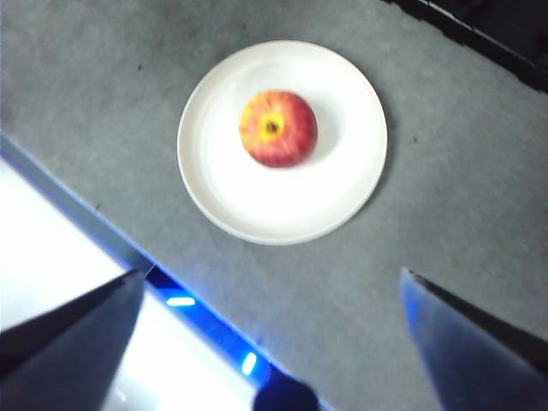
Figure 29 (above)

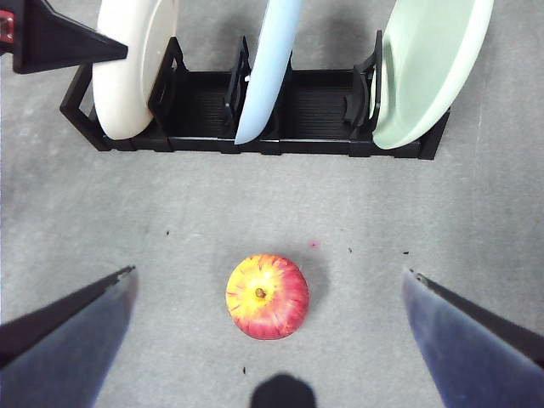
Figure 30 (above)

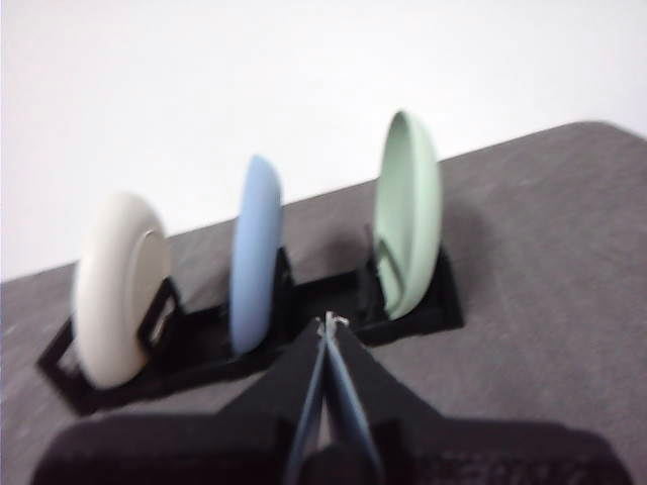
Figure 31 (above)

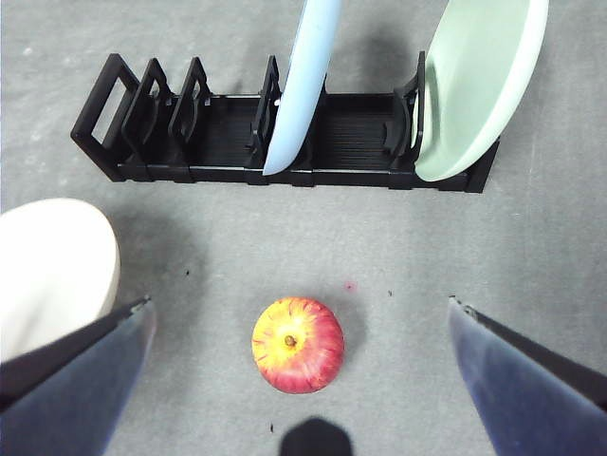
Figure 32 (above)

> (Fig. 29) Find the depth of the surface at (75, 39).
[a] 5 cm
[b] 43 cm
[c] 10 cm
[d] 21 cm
b
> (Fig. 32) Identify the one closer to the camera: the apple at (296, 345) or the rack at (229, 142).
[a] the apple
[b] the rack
a
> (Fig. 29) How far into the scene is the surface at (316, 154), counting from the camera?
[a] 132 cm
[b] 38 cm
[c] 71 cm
b
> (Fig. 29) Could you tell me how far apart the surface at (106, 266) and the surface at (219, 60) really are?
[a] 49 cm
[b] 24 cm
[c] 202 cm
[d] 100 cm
b
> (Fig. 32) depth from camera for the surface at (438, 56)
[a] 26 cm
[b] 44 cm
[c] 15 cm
b
